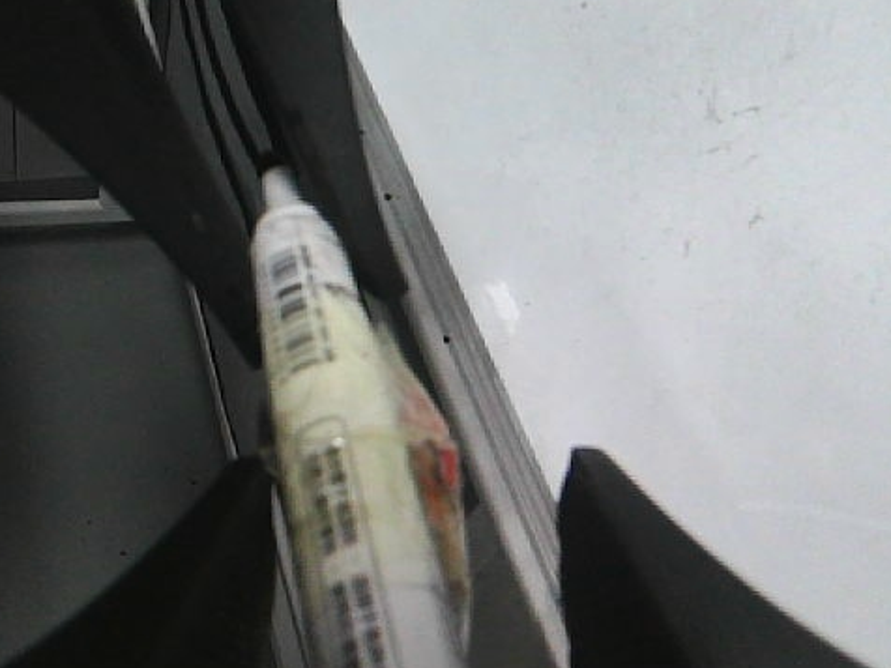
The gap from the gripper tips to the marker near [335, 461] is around 3 cm.
